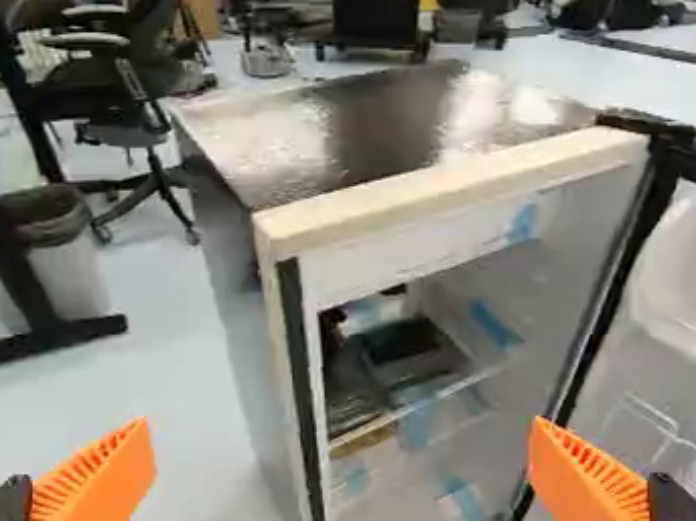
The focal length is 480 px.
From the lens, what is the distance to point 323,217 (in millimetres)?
401

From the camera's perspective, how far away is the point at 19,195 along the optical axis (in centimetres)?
135.5

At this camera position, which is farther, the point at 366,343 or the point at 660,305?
the point at 366,343

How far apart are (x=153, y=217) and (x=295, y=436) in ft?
5.810

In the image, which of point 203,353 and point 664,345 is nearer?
point 664,345

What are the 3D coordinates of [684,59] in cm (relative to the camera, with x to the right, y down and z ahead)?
(279.9, -164.3, 423.0)

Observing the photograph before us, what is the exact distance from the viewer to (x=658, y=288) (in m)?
0.536

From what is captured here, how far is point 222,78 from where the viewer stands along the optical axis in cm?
393.2

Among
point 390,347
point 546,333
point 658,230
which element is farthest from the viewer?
point 390,347

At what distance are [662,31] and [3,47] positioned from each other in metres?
5.650

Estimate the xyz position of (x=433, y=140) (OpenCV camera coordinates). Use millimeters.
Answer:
(91, -123, 532)

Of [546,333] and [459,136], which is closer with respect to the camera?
[459,136]

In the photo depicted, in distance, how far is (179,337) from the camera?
56.00 inches

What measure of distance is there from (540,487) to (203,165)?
466mm

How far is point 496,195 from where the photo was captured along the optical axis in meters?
0.467

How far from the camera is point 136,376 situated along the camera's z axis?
4.261 ft

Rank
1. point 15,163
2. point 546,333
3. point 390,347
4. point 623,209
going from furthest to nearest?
point 15,163 > point 390,347 > point 546,333 > point 623,209

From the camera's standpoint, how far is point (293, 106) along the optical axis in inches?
24.63

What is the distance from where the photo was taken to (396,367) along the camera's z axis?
82.8 cm

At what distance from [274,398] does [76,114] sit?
4.930 feet

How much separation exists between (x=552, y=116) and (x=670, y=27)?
596.5cm

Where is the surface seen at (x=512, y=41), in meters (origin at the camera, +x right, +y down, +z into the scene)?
(1.570, -2.051, 4.907)

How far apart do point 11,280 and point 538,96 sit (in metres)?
1.246
